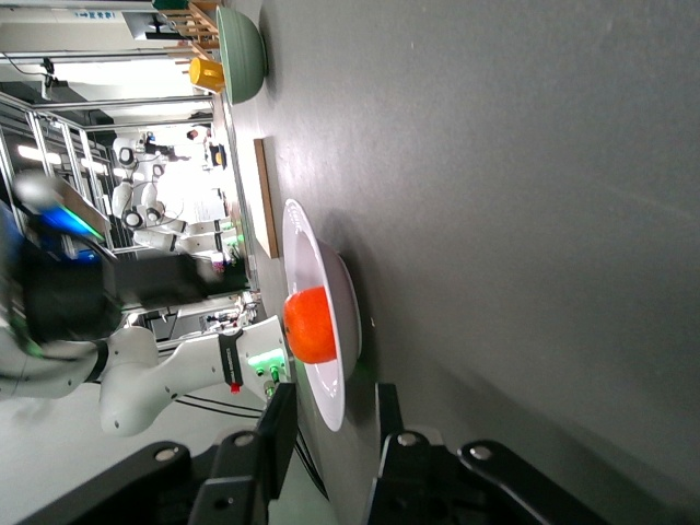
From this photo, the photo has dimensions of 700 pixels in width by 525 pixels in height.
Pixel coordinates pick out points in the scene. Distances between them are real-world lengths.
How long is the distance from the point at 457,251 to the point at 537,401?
7.2cm

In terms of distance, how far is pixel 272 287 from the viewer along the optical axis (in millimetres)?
1090

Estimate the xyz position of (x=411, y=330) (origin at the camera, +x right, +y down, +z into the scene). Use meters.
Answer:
(0.036, 0.041, 0.263)

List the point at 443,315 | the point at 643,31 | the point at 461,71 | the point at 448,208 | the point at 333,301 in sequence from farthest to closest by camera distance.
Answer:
the point at 333,301 > the point at 443,315 > the point at 448,208 > the point at 461,71 > the point at 643,31

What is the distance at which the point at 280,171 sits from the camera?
25.43 inches

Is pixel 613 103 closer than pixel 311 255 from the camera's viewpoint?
Yes

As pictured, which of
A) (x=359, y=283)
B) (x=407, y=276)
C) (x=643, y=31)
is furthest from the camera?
(x=359, y=283)

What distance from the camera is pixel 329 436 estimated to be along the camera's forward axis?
61.6cm

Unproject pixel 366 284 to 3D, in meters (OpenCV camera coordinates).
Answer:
(0.011, 0.016, 0.334)

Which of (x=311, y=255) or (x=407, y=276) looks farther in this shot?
(x=311, y=255)

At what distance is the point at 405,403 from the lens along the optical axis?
0.295m

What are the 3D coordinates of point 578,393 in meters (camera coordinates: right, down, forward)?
(0.073, 0.042, 0.136)

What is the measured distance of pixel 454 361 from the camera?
0.215 meters

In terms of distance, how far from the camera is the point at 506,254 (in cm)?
16.0

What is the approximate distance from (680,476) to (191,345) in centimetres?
94.7

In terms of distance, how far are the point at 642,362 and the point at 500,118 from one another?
0.091 meters

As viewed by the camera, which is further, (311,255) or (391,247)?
(311,255)

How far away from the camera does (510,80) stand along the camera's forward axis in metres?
0.142

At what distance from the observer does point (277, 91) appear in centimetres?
56.7

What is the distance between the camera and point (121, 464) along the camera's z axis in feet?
0.354

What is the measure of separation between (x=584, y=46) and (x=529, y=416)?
128 mm

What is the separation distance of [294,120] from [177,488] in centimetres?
44.5

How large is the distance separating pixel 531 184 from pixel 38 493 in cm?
112.8
